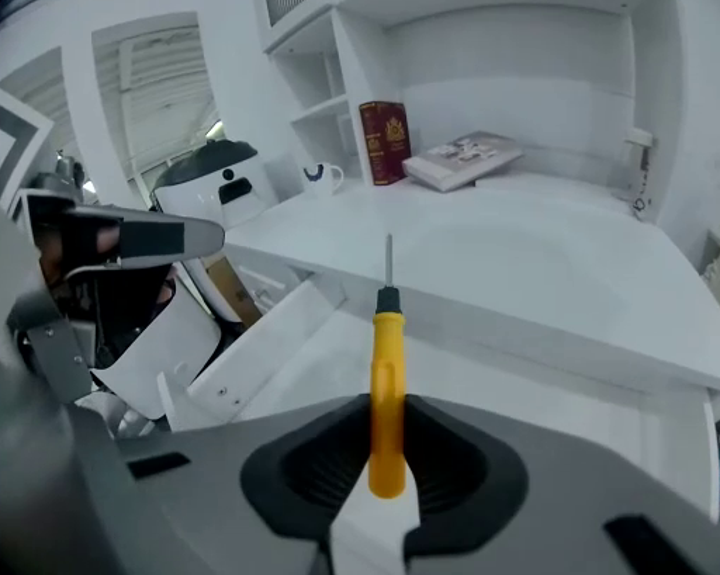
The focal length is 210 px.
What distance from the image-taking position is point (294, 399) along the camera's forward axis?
266 mm

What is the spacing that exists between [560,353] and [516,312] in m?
0.14

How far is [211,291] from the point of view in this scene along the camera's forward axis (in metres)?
0.99

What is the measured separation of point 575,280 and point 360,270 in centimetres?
23.0

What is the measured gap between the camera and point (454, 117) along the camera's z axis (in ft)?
1.67

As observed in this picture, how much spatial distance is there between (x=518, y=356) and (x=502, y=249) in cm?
15.0

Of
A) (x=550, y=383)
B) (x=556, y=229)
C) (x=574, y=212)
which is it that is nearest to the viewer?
(x=550, y=383)

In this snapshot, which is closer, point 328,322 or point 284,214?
point 328,322

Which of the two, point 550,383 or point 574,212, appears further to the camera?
point 574,212

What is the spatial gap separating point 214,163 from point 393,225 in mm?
951

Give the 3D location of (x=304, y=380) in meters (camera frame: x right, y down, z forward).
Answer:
(-0.081, 0.131, 0.288)

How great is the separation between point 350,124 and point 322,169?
389 mm

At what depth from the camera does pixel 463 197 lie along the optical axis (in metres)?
0.38

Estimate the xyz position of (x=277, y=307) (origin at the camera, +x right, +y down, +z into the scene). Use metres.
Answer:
(-0.121, 0.028, 0.305)

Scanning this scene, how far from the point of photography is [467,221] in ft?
0.95

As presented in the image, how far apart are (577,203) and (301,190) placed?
1.27 m

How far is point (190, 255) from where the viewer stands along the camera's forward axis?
0.383 feet

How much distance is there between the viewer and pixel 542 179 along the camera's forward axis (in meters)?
0.41

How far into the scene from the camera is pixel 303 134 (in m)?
0.65

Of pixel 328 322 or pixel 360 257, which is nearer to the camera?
pixel 360 257

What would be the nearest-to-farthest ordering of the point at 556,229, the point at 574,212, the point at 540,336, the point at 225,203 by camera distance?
1. the point at 540,336
2. the point at 556,229
3. the point at 574,212
4. the point at 225,203

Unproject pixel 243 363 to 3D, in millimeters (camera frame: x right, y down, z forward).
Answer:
(-157, 100, 263)

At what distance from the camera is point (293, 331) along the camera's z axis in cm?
32.2
